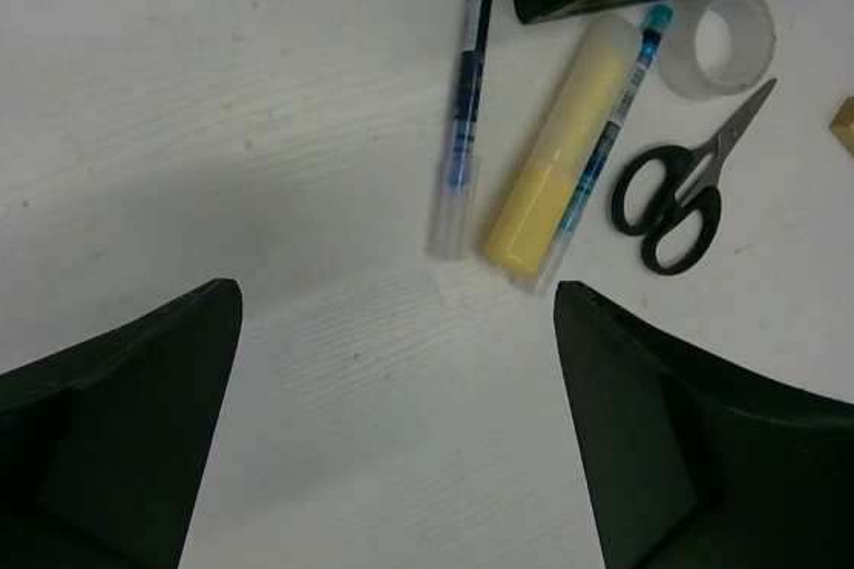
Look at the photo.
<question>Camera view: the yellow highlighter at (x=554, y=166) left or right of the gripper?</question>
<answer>Looks like right.</answer>
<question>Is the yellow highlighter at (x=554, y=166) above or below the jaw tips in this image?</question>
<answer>The yellow highlighter at (x=554, y=166) appears above the jaw tips in the image.</answer>
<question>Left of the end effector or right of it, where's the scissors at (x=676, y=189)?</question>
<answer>Pretty sure it's right.</answer>
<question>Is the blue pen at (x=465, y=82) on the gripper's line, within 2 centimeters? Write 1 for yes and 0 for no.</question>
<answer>0</answer>
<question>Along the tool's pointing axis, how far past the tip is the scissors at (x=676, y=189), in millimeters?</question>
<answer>104 millimeters ahead.</answer>
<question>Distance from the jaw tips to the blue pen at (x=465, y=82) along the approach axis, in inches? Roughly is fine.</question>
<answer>4 inches ahead.</answer>
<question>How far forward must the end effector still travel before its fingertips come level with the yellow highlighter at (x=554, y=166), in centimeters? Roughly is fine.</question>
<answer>Still 9 centimeters.</answer>
